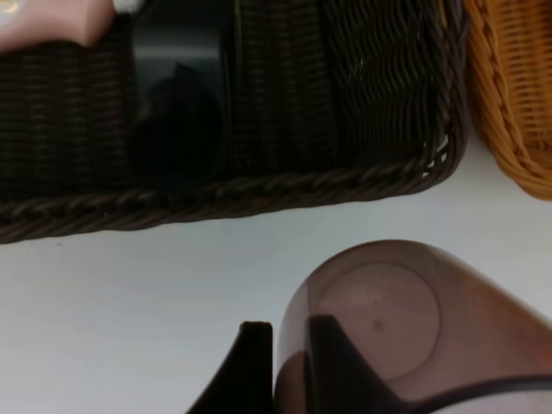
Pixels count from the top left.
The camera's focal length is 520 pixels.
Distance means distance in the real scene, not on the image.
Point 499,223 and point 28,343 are 28.4 centimetres apart.
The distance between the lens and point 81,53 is 29.8 centimetres.
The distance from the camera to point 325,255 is 31.3 centimetres.
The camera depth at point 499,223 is 32.7 centimetres.
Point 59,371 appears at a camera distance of 29.0 centimetres.
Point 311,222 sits 31.5 centimetres from the camera.
